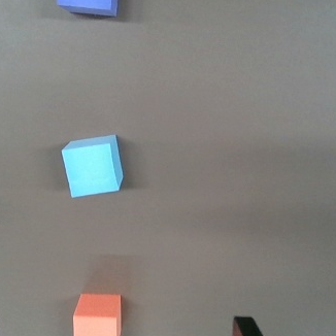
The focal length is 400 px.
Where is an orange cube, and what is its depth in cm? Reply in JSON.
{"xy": [97, 325], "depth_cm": 54.8}
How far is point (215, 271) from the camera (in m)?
0.586
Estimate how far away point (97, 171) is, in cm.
48.5
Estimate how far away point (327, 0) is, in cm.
48.3
